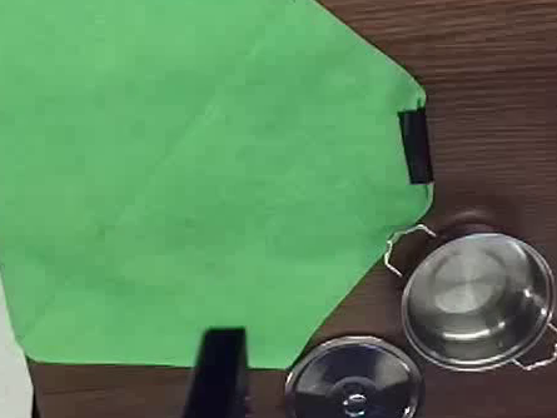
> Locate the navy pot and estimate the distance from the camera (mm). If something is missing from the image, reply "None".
None
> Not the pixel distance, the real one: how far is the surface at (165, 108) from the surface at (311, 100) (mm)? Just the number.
82
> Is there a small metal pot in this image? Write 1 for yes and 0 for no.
1
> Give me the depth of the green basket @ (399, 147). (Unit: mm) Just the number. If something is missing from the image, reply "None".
None
